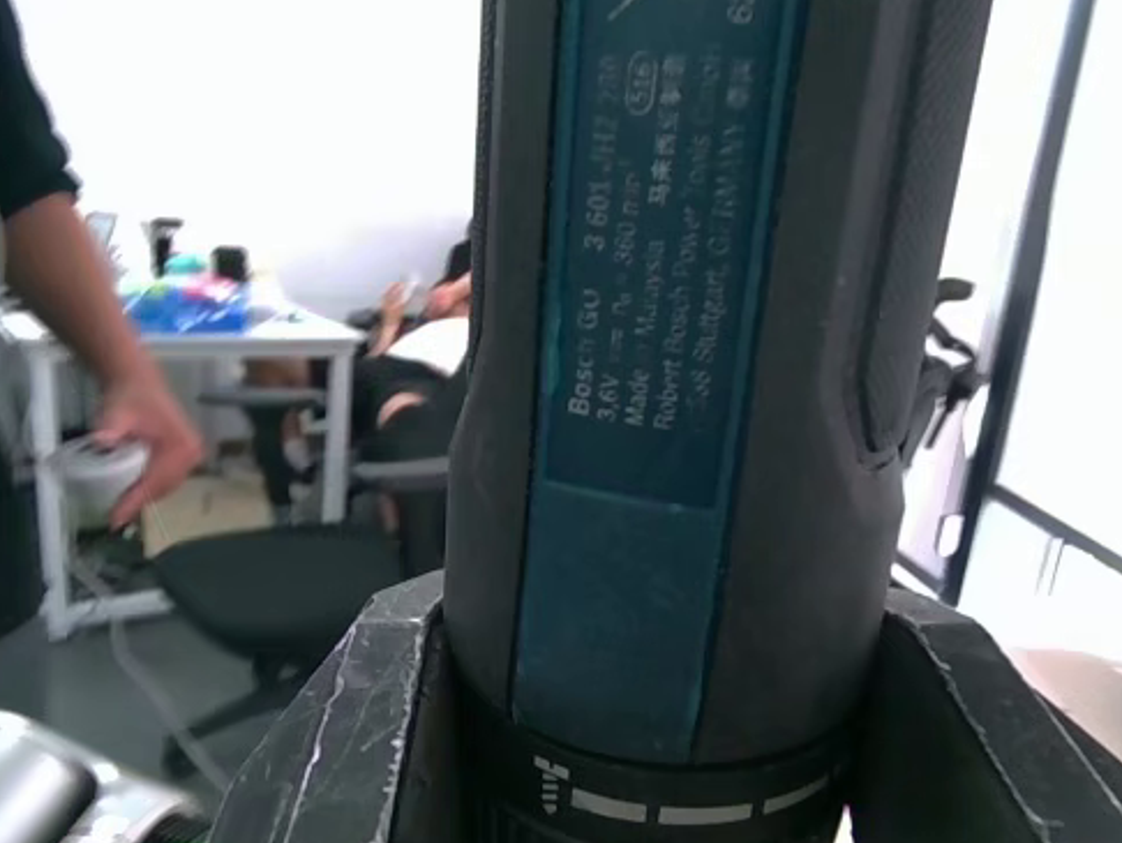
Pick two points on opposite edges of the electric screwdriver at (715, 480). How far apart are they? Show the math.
Actual span ≈ 3.4 cm
Opposite edges: (453, 461), (898, 494)
Span in pixels = sqrt((898 - 453)^2 + (494 - 461)^2) = 446 px
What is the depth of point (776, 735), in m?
0.07
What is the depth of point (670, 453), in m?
0.06
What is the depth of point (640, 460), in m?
0.06
